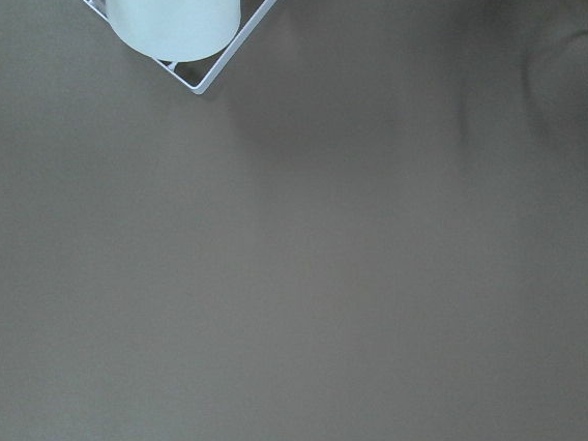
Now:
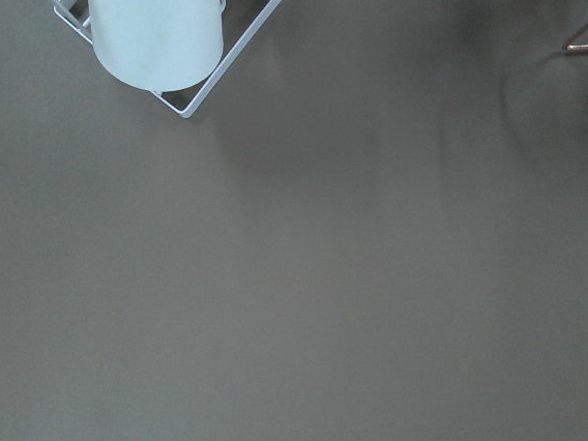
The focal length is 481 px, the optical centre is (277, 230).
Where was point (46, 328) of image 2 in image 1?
[54, 308]
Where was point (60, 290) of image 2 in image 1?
[69, 270]
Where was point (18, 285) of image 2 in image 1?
[26, 264]
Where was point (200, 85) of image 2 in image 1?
[214, 58]
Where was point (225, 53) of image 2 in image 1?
[241, 25]
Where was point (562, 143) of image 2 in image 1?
[585, 124]
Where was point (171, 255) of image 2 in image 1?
[182, 235]
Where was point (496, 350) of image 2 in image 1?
[513, 335]
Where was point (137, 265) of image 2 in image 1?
[147, 245]
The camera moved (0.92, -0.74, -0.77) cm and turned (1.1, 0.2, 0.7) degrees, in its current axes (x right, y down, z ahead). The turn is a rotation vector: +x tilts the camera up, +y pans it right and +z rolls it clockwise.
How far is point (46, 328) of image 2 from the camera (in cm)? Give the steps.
Same point in image 1: (54, 308)
Lens distortion: small
Corrected for the turn = (54, 308) rotated by (-1.1, -0.2, -0.7) degrees = (52, 320)
Disparity in y = 320 - 328 = -8 px, too small to triangulate
Depth ≈ 37.7 cm
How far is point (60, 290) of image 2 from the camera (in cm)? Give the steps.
Same point in image 1: (69, 270)
Lens distortion: small
Corrected for the turn = (69, 270) rotated by (-1.1, -0.2, -0.7) degrees = (67, 282)
Disparity in y = 282 - 290 = -8 px, too small to triangulate
Depth ≈ 37.6 cm
